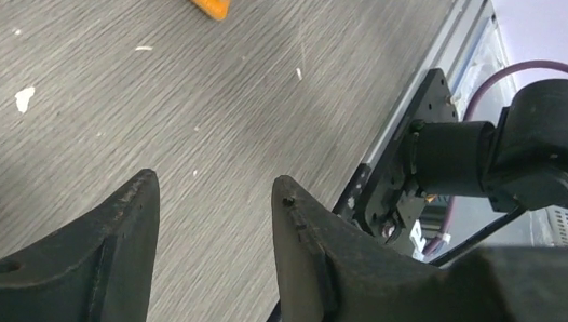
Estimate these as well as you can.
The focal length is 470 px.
camera proximity the surface at x=485, y=22 vs the surface at x=492, y=225: the surface at x=492, y=225
camera proximity the surface at x=492, y=95 vs the surface at x=449, y=91: the surface at x=449, y=91
camera proximity the surface at x=143, y=65 vs the surface at x=10, y=236: the surface at x=10, y=236
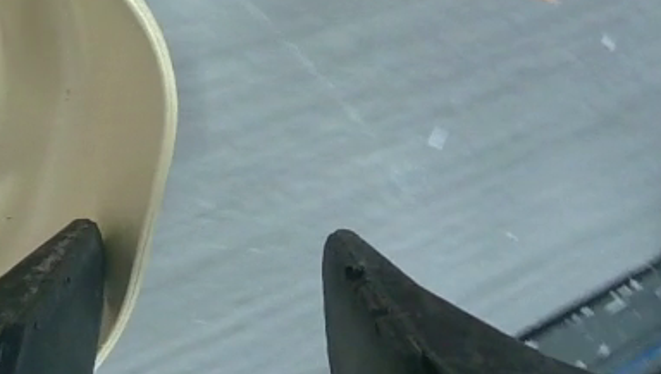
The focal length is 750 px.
camera proximity the surface at x=231, y=188 vs the surface at x=596, y=155: the surface at x=231, y=188
camera proximity the surface at x=529, y=271 vs the surface at x=391, y=28: the surface at x=391, y=28
camera proximity the surface at x=135, y=193 vs the surface at x=379, y=133: the surface at x=135, y=193
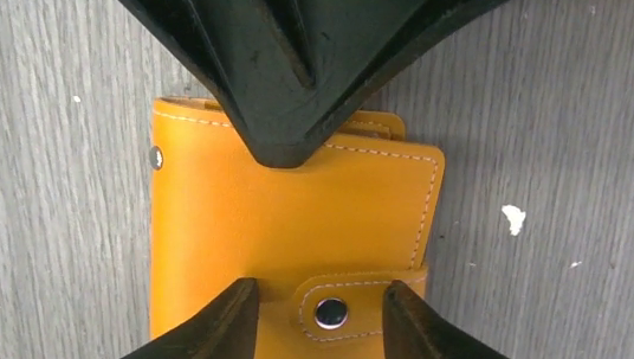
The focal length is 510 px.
camera proximity the surface at x=286, y=12 vs the surface at x=15, y=68: the surface at x=286, y=12
